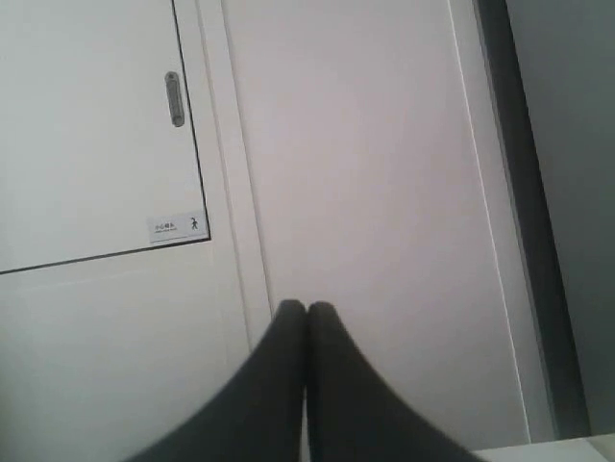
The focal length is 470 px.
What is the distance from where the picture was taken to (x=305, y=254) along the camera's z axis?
119.3 cm

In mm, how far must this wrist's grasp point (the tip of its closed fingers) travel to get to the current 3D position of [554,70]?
997

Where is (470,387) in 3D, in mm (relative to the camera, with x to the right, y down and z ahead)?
(389, 416, 1132)

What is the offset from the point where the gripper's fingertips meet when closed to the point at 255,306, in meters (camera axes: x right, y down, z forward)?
(-0.130, 0.211, 1.096)

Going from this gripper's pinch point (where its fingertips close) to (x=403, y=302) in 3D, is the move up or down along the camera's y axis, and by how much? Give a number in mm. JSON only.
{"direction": "down", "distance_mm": 191}

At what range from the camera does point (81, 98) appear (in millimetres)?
1248

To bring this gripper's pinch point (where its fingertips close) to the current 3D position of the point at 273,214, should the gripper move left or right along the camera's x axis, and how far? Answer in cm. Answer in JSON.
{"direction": "left", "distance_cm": 8.3}

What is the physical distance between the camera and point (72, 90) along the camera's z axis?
4.098 feet

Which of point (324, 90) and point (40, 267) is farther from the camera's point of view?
point (40, 267)

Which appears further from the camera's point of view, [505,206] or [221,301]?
[221,301]

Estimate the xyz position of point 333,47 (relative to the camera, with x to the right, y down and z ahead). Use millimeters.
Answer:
(69, -410, 1188)

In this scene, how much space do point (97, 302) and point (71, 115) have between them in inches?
19.56

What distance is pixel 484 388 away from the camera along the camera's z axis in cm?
112.7

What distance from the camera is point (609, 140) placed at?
81.0cm

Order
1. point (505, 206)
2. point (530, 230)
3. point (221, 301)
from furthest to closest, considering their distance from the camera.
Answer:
1. point (221, 301)
2. point (505, 206)
3. point (530, 230)

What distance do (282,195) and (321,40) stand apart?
1.310ft

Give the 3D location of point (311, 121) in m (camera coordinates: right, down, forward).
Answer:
(0.014, -0.226, 1.191)

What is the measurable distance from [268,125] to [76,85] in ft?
1.702

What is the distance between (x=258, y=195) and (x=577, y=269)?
2.380ft

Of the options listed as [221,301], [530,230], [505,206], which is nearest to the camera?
[530,230]

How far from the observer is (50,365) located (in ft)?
4.170

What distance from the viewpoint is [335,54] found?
1187 mm

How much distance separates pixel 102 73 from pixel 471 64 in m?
0.934

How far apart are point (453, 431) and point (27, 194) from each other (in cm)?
123.6

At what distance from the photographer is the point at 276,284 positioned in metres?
1.204

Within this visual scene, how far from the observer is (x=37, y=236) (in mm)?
1272

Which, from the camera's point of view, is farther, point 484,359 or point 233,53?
point 233,53
